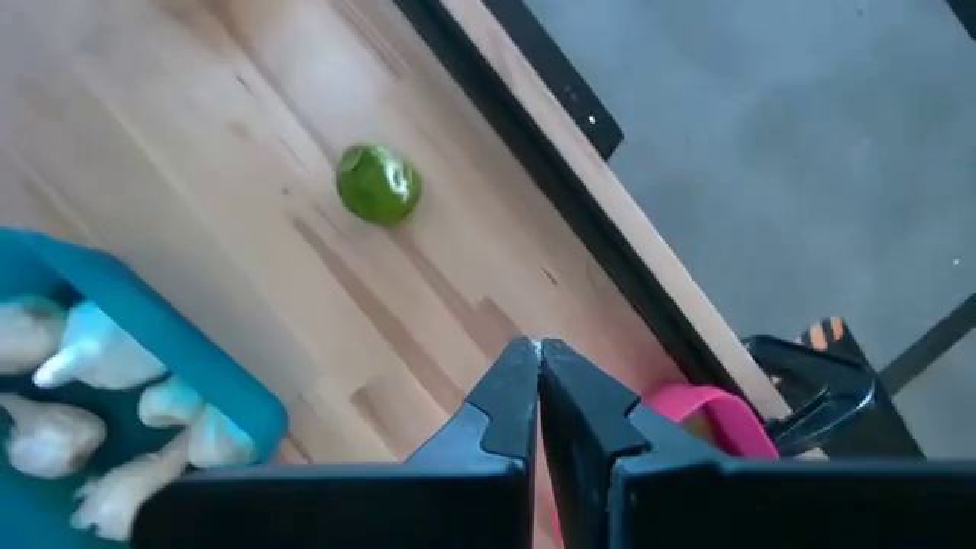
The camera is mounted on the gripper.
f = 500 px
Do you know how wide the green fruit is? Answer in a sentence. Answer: For the green fruit, the width is 1.9 in.
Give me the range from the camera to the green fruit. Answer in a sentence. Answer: The estimated depth of the green fruit from the camera is 10.8 in.
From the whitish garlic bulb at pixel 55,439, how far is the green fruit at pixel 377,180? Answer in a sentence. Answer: The whitish garlic bulb at pixel 55,439 and the green fruit at pixel 377,180 are 9.1 in apart.
